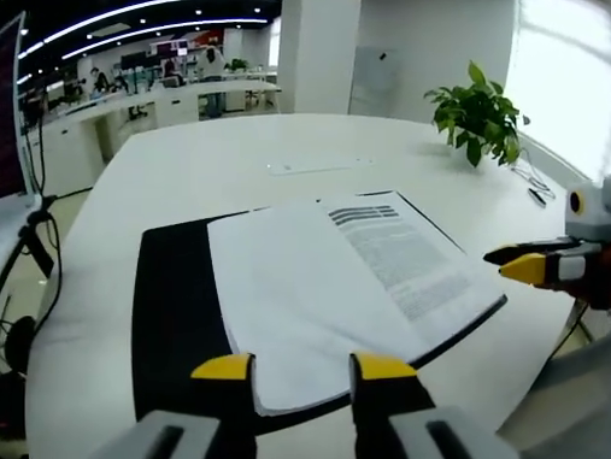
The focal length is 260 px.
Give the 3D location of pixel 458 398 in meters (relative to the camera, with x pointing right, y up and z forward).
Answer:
(0.159, -0.172, 0.183)

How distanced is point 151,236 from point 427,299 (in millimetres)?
401

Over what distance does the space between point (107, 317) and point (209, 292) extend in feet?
0.451

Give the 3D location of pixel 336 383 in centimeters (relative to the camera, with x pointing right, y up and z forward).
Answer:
(2.9, -13.9, 19.8)

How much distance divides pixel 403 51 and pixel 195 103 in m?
2.461

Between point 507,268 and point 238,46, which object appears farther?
point 238,46

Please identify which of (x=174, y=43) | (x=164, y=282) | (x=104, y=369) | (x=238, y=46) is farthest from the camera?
(x=238, y=46)

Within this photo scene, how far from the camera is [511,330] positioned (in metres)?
0.245

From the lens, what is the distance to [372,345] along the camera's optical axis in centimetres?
23.1

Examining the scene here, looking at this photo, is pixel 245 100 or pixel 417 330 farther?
pixel 245 100

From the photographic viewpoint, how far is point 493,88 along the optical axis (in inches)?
25.25

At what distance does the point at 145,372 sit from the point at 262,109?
5.144m

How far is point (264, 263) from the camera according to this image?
31.7 centimetres

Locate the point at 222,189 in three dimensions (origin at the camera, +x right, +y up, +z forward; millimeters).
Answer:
(-159, 77, 466)

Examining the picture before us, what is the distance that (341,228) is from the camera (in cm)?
38.0

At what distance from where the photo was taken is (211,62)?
11.285ft

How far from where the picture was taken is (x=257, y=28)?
543.3 centimetres

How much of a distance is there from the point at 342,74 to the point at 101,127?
2.966 m

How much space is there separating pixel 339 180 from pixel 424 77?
272.5 centimetres

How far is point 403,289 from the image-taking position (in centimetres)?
29.0

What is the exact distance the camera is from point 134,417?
0.143 metres

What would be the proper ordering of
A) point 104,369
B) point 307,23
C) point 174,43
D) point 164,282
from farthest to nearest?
point 174,43 > point 307,23 > point 164,282 > point 104,369

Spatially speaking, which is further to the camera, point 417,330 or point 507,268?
point 417,330
